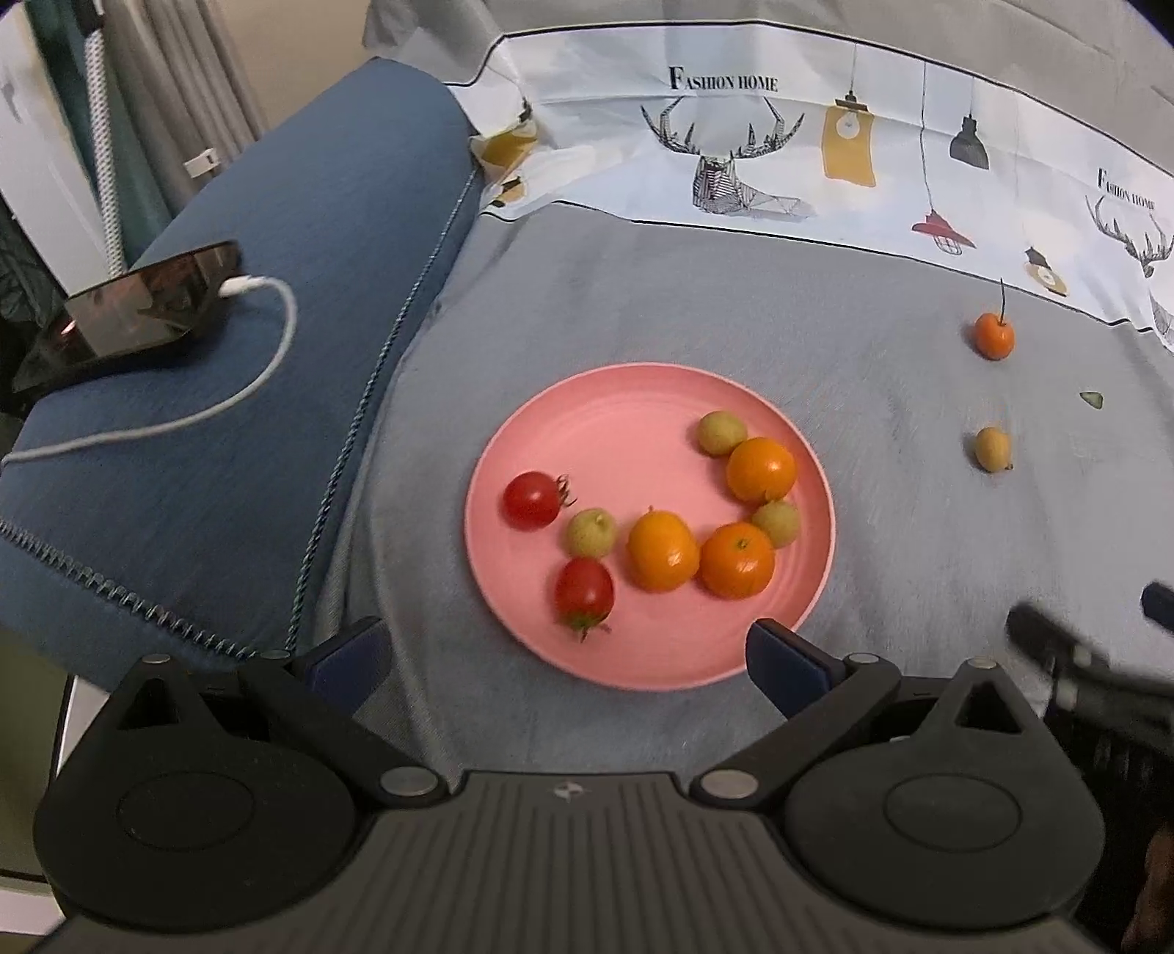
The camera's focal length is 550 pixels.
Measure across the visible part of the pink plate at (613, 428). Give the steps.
Real size ≈ 19.7 cm
Opposite edges: (465, 526), (834, 526)
Size in pixels = 834 − 465 = 369 px
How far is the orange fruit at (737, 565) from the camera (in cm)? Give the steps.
Real size ≈ 3.8 cm
Opposite edges: (737, 522), (737, 598)
Size in pixels = 598 − 522 = 76 px
Depth = focal length × real size ÷ size in pixels = 550 × 3.8 ÷ 76 = 27.5 cm
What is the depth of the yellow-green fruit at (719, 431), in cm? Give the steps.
Real size ≈ 2.8 cm
Opposite edges: (700, 448), (737, 417)
Size in pixels = √((737 − 700)² + (448 − 417)²) = 48 px
Depth = focal length × real size ÷ size in pixels = 550 × 2.8 ÷ 48 = 32.1 cm
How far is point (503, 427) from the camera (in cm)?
31.2
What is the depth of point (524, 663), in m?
0.262
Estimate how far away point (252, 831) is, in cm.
4.4
